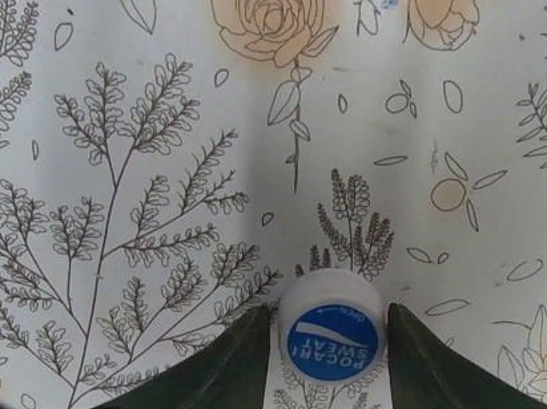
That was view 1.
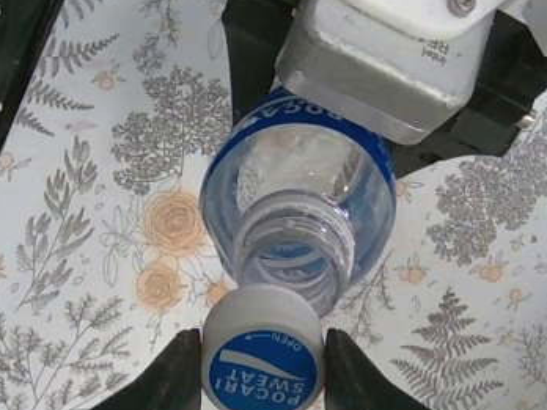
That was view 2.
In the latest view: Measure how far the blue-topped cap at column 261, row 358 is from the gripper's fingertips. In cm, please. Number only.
1.3
